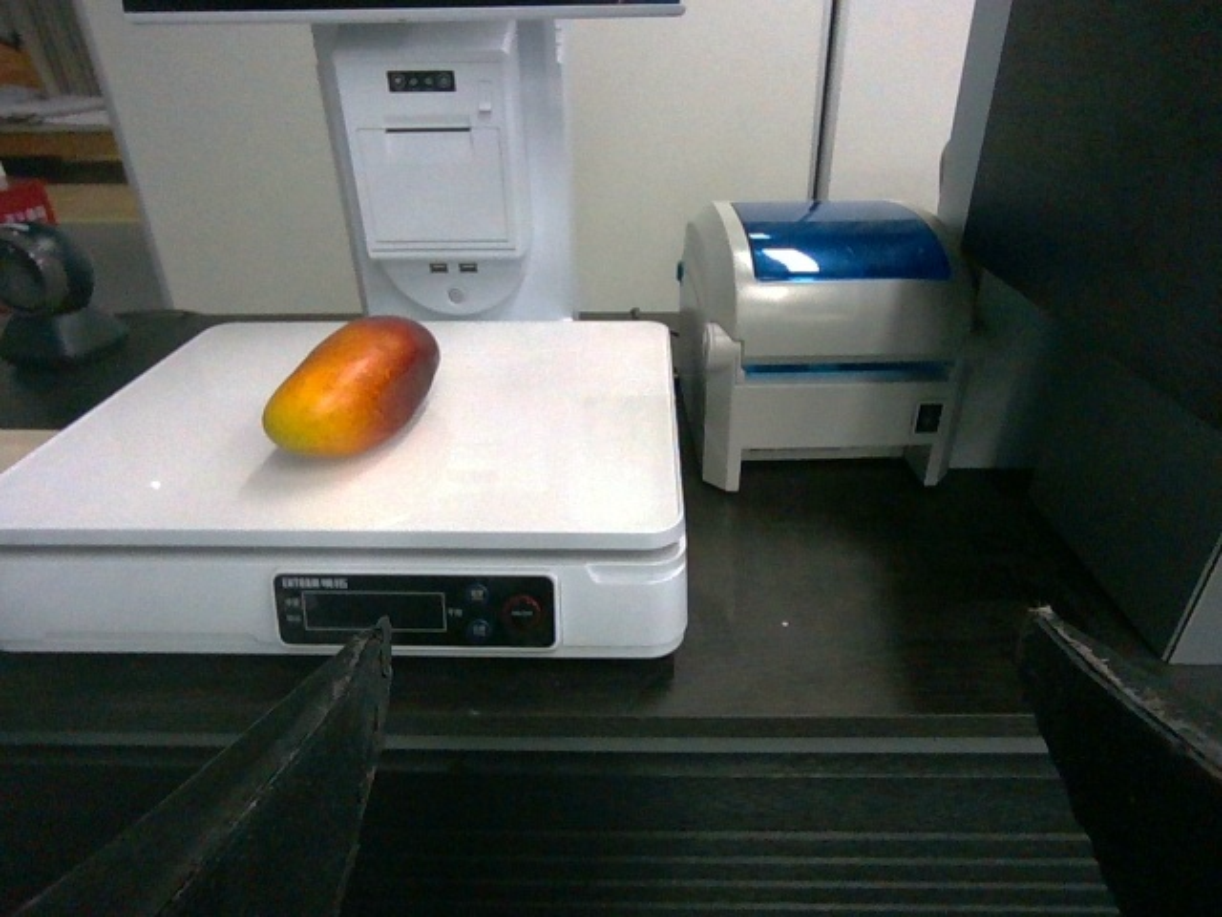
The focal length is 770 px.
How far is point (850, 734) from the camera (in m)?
0.38
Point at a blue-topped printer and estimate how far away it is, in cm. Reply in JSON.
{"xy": [825, 310], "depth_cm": 47.6}
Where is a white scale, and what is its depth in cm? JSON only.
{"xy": [461, 543], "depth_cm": 34.9}
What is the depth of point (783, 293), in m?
0.47
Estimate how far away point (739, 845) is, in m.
0.41
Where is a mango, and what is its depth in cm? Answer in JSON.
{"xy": [358, 386], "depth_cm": 38.5}
